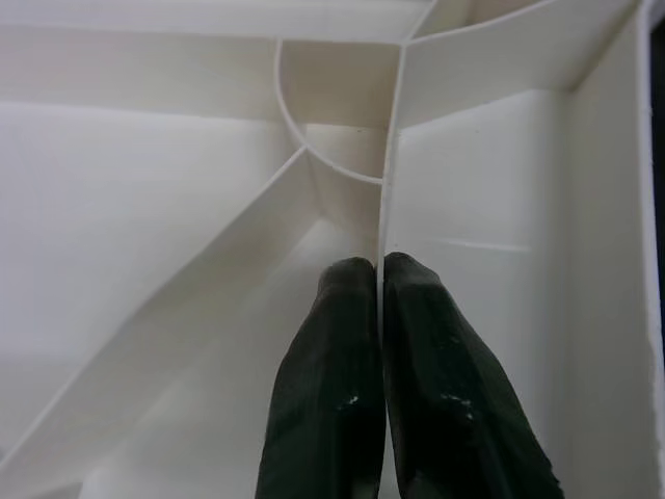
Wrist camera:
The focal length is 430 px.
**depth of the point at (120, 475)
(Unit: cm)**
Roughly 11.6 centimetres from the viewpoint.

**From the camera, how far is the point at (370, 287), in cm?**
Its depth is about 7.8 centimetres.

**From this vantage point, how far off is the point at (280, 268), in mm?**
The camera is 129 millimetres from the point at (280, 268).

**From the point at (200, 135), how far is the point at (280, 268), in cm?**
Roughly 6.4 centimetres.

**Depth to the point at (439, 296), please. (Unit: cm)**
Around 7.2 centimetres.

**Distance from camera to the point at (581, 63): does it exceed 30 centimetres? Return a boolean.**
False

